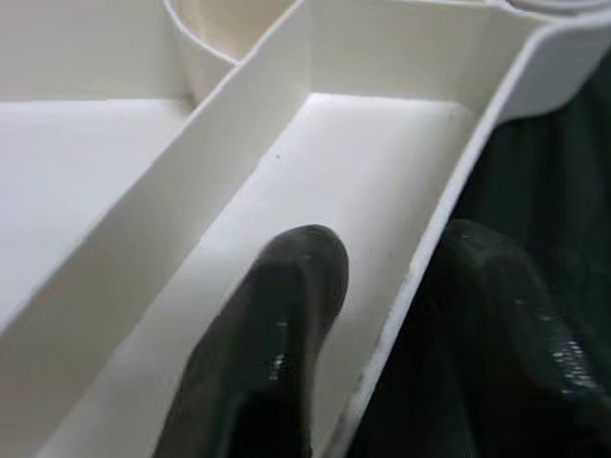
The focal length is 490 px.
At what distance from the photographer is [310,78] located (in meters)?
0.17

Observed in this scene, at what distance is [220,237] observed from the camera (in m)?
0.15

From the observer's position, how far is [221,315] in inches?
2.82

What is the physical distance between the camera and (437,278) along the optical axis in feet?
0.27

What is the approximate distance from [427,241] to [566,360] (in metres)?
0.03

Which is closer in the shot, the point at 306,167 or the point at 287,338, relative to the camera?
the point at 287,338

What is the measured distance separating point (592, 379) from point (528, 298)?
1.3cm

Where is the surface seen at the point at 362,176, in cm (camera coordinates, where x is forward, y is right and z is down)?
(15.8, 1.9, -1.7)

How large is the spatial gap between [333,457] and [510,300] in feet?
0.12

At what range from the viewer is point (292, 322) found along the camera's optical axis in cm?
6.5

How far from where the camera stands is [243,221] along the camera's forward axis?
0.15m

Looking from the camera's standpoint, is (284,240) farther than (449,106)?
No

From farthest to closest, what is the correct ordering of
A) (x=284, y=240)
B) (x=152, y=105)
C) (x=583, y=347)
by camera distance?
(x=152, y=105)
(x=284, y=240)
(x=583, y=347)

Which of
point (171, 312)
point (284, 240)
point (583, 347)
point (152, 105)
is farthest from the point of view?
point (152, 105)

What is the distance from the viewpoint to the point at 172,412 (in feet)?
0.21

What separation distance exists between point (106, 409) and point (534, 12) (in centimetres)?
15.4

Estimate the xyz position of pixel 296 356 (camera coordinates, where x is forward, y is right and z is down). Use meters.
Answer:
(0.061, -0.001, 0.016)

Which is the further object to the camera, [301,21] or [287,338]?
[301,21]

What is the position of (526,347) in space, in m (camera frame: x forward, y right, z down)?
(0.059, 0.028, 0.015)

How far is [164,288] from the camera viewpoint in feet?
0.47

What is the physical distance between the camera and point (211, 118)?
0.438 ft

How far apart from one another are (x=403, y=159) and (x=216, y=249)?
6.7cm

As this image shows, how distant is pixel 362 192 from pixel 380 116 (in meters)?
0.03
